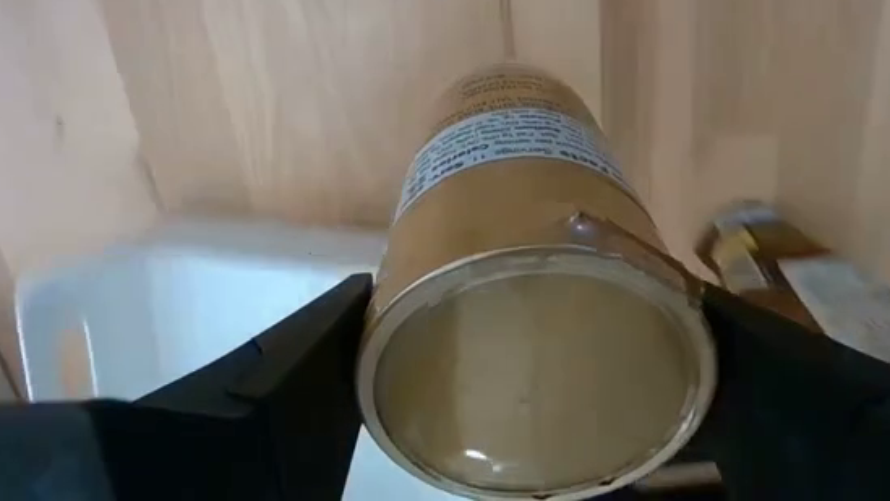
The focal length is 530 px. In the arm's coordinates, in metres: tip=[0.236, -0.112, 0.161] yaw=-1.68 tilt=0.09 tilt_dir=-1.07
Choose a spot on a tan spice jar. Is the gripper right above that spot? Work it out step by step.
Tan spice jar: at (534, 307)
Spot straight below the gripper: (519, 305)
Offset right in the image ≈ -0.002 m
Offset up in the image ≈ 0.013 m
Image right, in the arm's axes = (cos(yaw), sin(yaw)) = (cos(-1.68), sin(-1.68)) = (-0.109, -0.994)
Image up, in the arm's axes = (-sin(yaw), cos(yaw)) = (0.994, -0.109)
Move = offset right · image right + offset up · image up = -0.002 · (-0.109, -0.994) + 0.013 · (0.994, -0.109) = (0.013, 0.001) m
New position = tip + move = (0.236, -0.112) + (0.013, 0.001) = (0.249, -0.111) m
Distance to move = √(0.013² + 0.001²) = 0.013 m
Lined up (within 0.02 m)? 0.013 < 0.02, so yes
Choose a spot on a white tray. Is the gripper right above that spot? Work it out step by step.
White tray: at (192, 299)
Spot straight below the gripper: (519, 305)
Offset right in the image ≈ -0.153 m
Offset up in the image ≈ -0.079 m
Image right, in the arm's axes = (cos(yaw), sin(yaw)) = (cos(-1.68), sin(-1.68)) = (-0.109, -0.994)
Image up, in the arm's axes = (-sin(yaw), cos(yaw)) = (0.994, -0.109)
Move = offset right · image right + offset up · image up = -0.153 · (-0.109, -0.994) + (-0.079) · (0.994, -0.109) = (-0.062, 0.161) m
New position = tip + move = (0.236, -0.112) + (-0.062, 0.161) = (0.174, 0.049) m
Distance to move = √((-0.062)² + 0.161²) = 0.173 m
Lined up (within 0.02 m)? 0.173 ≥ 0.02, so no
